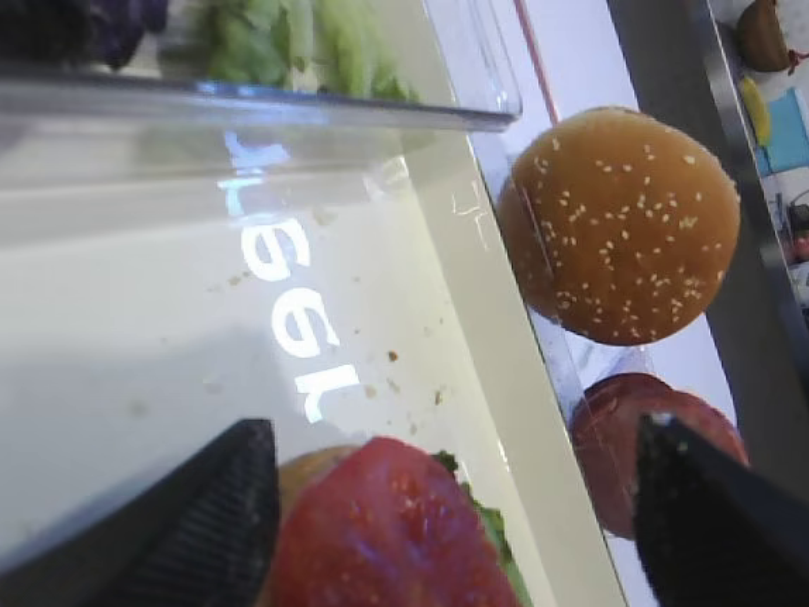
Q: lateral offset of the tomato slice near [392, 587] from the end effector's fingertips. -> 1.3 cm to the left, more or less.
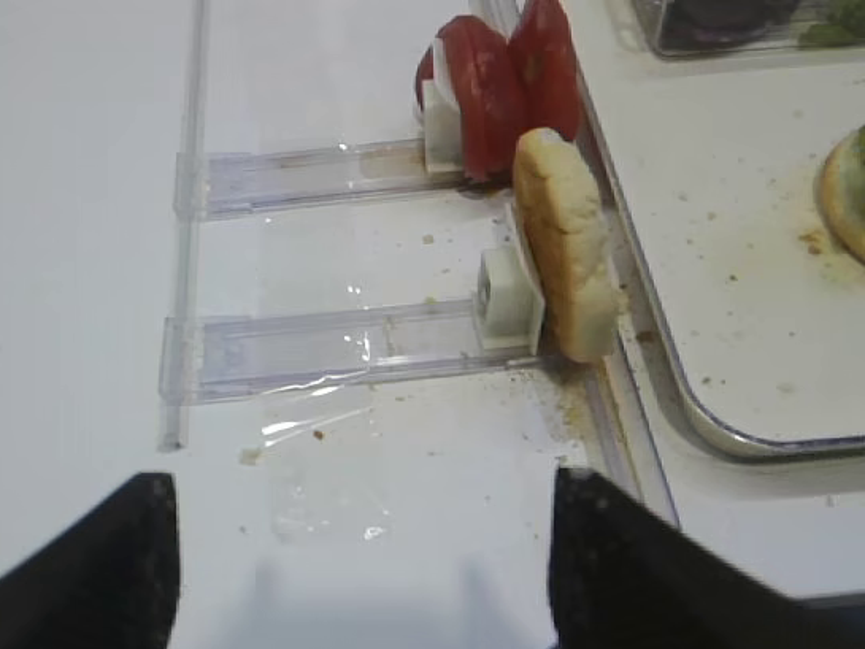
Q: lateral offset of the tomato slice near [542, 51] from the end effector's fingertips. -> 8.0 cm to the right, more or less.
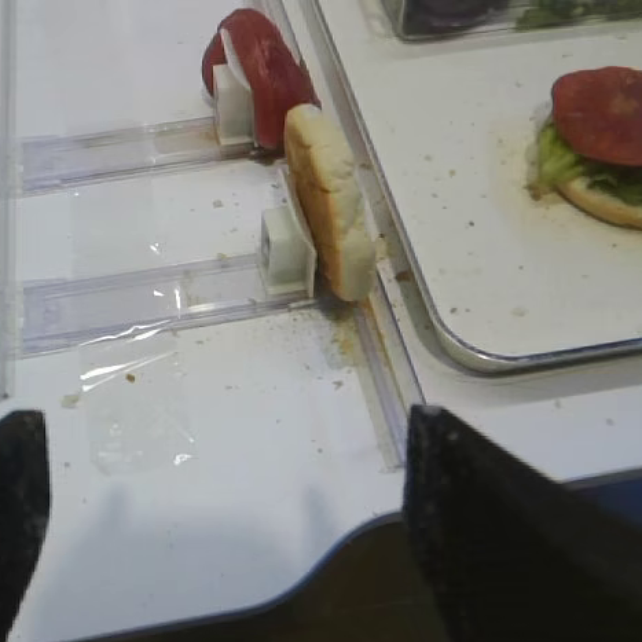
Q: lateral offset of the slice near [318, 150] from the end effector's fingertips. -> 3.7 cm to the right, more or less.
